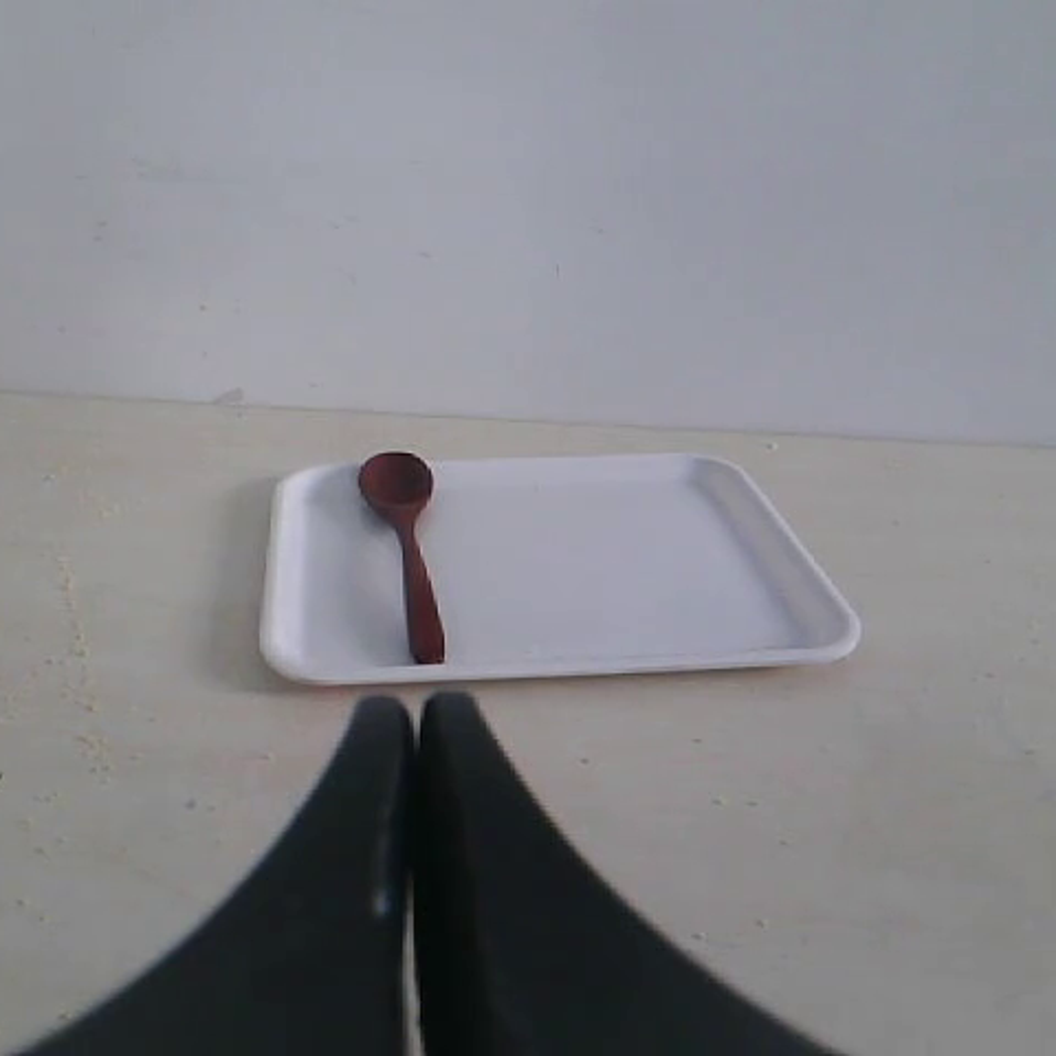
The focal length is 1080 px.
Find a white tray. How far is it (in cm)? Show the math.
Pixel: (619, 562)
Endpoints: (267, 577), (812, 559)
Size in the image = √((812 − 267)² + (577 − 559)²) = 545 px
Actual size ≈ 26.3 cm
Depth = focal length × actual size / size in the image = 1080 × 26.3 / 545 = 52.1 cm
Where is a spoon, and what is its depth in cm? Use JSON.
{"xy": [394, 482], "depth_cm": 59.3}
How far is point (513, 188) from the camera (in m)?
0.627
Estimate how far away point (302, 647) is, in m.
0.475
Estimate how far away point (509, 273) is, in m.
0.653
